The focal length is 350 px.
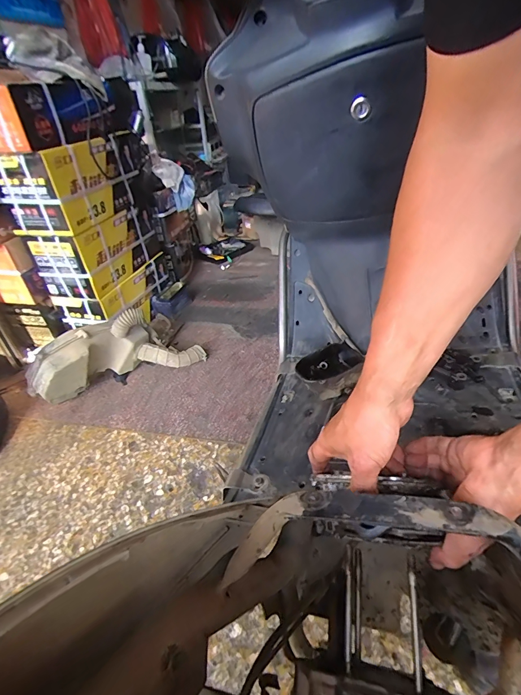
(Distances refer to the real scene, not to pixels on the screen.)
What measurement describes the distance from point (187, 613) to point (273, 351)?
90.1 centimetres

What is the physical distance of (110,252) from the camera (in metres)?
1.086

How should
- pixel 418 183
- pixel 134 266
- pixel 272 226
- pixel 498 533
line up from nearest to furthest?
pixel 498 533 → pixel 418 183 → pixel 134 266 → pixel 272 226

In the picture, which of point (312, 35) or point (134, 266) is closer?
point (312, 35)

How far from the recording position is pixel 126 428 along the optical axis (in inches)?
36.99

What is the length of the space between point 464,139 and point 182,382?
0.934m

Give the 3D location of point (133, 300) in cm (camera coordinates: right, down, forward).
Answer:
(-43.4, -15.9, 121.1)

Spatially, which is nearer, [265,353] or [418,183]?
[418,183]

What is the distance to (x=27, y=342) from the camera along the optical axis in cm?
119.9

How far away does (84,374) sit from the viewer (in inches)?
38.45

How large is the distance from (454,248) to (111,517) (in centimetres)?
79.9

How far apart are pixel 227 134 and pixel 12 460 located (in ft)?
2.952

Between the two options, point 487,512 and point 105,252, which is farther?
point 105,252

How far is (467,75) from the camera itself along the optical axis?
22.5 cm

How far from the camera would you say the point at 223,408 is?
0.973 meters

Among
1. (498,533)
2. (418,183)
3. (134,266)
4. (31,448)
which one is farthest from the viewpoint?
(134,266)

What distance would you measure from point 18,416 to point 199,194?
124.1 cm

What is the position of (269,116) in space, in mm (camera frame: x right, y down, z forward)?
(12, -305, 468)

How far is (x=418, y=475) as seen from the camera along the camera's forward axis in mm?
393

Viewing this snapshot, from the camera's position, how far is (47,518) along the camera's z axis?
2.493 ft

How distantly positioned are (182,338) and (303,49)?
93.7 cm

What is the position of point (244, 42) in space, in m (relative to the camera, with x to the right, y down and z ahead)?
(-0.021, -0.404, 0.470)

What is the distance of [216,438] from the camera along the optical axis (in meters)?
0.894
